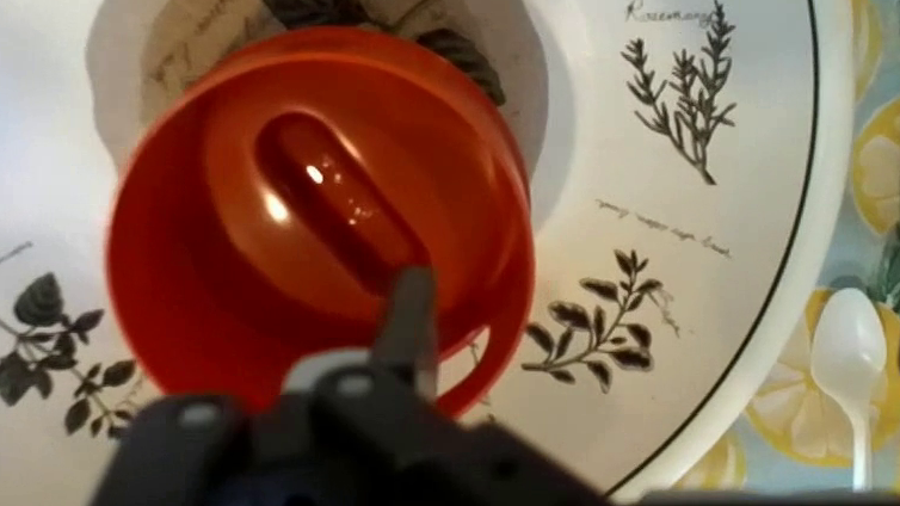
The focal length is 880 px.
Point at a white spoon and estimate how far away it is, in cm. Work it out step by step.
Position in the image: (851, 350)
Opposite edges: (818, 389), (883, 389)
Size in pixels = 883 − 818 = 65 px
Real size ≈ 2.7 cm
Depth = focal length × real size ÷ size in pixels = 880 × 2.7 ÷ 65 = 36.6 cm
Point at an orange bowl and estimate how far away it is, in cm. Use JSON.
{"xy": [284, 207], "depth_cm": 29.6}
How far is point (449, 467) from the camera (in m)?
0.091
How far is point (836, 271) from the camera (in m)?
0.341
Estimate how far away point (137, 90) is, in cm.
29.3
